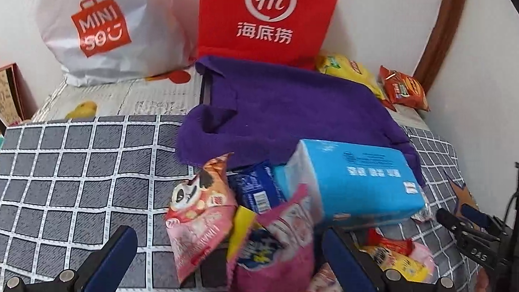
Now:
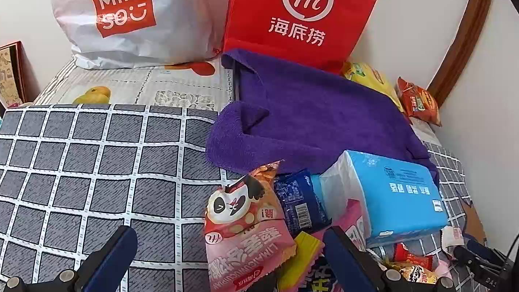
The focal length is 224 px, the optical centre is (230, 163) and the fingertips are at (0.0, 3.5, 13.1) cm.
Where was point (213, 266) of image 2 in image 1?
[173, 247]
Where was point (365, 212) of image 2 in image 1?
[317, 195]
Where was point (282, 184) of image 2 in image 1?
[242, 175]
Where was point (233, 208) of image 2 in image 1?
[189, 197]
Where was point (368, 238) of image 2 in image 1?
[323, 220]
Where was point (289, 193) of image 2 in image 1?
[248, 183]
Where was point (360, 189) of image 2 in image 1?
[313, 174]
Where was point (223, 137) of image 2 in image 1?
[187, 137]
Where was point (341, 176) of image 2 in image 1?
[299, 164]
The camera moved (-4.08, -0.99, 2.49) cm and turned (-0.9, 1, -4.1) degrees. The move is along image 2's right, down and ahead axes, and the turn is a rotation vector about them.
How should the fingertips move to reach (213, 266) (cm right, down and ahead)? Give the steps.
In image 1: (173, 247)
Lens distortion: too large to triangulate
Depth by eye ≈ 13.8 cm
Right of the camera ≈ -1.1 cm
Down from the camera ≈ 6.8 cm
Offset = (right, down, depth) - fingertips = (-1.1, 6.8, 13.8) - (0.0, 3.5, 13.1) = (-1.1, 3.3, 0.7) cm
Is that point where the fingertips would close? no
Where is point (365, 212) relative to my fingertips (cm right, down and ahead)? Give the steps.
In image 1: (317, 195)
Lens distortion: too large to triangulate
Depth by eye ≈ 15.5 cm
Right of the camera ≈ 11.0 cm
Down from the camera ≈ 4.0 cm
Offset = (right, down, depth) - fingertips = (11.0, 4.0, 15.5) - (0.0, 3.5, 13.1) = (11.0, 0.5, 2.4) cm
Is that point where the fingertips would close? no
